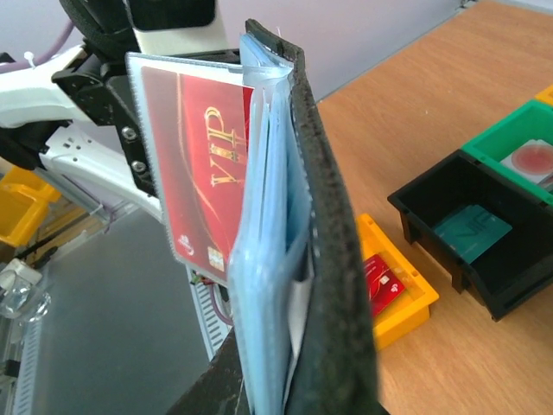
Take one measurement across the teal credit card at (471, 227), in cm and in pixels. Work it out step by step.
Real size ≈ 6.2 cm
Opposite edges: (458, 211), (489, 248)
Apparent size = √((489 − 458)² + (248 − 211)²) = 48 px
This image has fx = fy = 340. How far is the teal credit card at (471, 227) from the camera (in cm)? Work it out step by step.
Depth = focal length × real size / apparent size = 340 × 6.2 / 48 = 43.9 cm
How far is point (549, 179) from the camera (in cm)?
42.9
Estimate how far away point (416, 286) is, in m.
0.390
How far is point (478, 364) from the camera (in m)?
0.371
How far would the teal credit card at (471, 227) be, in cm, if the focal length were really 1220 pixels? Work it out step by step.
Depth = focal length × real size / apparent size = 1220 × 6.2 / 48 = 157.6 cm
